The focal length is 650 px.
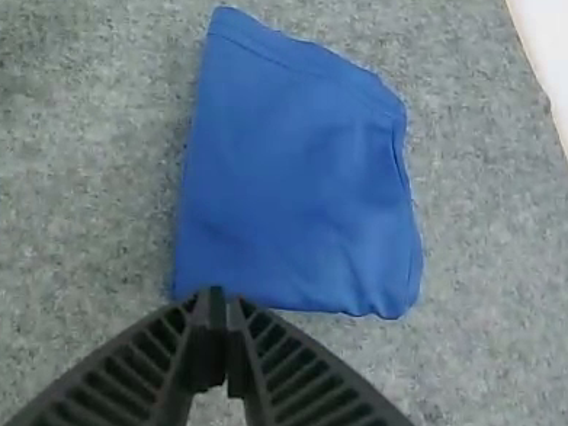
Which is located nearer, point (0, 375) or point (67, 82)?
point (0, 375)

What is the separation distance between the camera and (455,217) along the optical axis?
447 mm

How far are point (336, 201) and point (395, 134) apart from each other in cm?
7.7

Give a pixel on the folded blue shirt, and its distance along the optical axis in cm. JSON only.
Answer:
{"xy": [294, 178], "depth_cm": 38.0}

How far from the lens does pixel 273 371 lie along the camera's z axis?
4.30 inches

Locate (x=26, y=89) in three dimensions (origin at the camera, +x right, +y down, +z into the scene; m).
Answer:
(-0.139, -0.067, 0.351)

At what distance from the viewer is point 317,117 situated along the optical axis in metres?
0.399

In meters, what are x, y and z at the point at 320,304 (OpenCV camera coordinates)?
(0.020, 0.051, 0.366)

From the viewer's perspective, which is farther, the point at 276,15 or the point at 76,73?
the point at 276,15

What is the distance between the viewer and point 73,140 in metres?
0.352

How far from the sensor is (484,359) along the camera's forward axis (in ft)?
1.380

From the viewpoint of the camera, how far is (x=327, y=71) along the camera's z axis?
16.16 inches

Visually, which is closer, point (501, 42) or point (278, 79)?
point (278, 79)

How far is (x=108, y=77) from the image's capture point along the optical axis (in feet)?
1.222

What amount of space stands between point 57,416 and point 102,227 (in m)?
0.259

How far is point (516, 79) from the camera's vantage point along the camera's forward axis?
0.514 metres

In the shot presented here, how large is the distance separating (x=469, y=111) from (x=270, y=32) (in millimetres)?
173

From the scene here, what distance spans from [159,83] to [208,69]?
0.035 meters
